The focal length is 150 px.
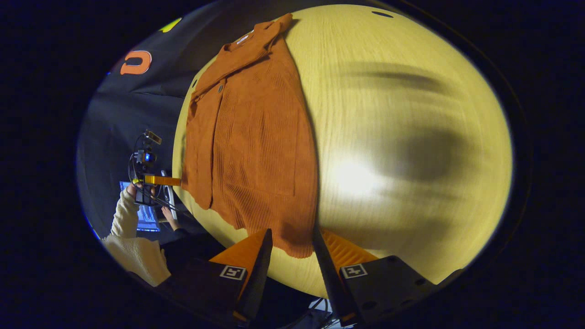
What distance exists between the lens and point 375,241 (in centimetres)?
11.0

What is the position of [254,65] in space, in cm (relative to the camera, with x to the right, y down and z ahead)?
(-7.4, -22.4, 20.9)

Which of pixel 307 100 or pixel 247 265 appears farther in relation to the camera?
pixel 307 100

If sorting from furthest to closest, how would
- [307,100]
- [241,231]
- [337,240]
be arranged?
[241,231]
[307,100]
[337,240]

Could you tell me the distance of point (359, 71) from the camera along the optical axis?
11.4 centimetres

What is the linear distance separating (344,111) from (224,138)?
0.662ft

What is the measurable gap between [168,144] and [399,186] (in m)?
1.483

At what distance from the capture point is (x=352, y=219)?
0.126 meters

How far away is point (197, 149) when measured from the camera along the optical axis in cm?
32.1

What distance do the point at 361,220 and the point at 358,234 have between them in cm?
1.8

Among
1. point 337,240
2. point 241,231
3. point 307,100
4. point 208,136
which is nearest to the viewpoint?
point 337,240

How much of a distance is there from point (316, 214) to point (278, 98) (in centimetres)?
16.5

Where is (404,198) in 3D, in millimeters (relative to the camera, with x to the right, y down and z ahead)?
(96, 30, 99)

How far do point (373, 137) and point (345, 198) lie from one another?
6.9 cm

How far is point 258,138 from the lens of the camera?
187mm

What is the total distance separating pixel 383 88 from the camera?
103 millimetres

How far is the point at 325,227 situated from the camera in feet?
0.465

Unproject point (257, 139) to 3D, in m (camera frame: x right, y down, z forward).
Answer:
(-0.047, -0.043, 0.188)

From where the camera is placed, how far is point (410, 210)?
3.72 inches

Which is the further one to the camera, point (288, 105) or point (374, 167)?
point (288, 105)

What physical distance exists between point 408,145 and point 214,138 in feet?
1.000

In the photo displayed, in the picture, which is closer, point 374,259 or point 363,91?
point 374,259

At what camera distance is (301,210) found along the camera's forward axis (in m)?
0.151
